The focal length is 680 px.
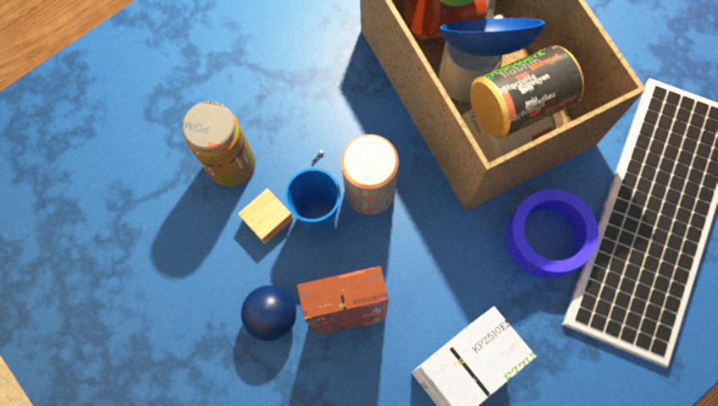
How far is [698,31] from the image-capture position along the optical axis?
3.109 feet

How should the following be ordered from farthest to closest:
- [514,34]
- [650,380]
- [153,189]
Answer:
[153,189] > [650,380] > [514,34]

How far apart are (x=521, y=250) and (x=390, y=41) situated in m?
0.302

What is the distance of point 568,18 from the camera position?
81.1 centimetres

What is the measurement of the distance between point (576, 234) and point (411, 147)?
0.241 metres

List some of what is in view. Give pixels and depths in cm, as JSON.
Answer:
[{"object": "box", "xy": [474, 363], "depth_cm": 66.5}, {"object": "block", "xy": [266, 216], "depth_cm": 85.5}, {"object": "can", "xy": [369, 173], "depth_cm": 77.1}]

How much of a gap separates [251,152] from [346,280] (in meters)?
0.279

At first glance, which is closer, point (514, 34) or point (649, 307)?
point (514, 34)

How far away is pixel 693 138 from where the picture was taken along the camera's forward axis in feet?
2.910

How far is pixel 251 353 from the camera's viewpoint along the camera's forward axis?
0.839 meters

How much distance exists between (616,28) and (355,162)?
453 millimetres

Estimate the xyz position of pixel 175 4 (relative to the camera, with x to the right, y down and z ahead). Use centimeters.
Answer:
(-26.4, -28.6, 97.6)

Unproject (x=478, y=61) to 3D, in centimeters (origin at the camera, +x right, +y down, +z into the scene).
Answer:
(16.5, -19.5, 93.4)

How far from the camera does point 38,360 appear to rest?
84.1cm

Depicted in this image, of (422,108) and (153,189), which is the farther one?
(153,189)

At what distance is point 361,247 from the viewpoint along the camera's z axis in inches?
34.35

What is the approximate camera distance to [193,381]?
83.0cm

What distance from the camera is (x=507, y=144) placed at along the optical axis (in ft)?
2.650
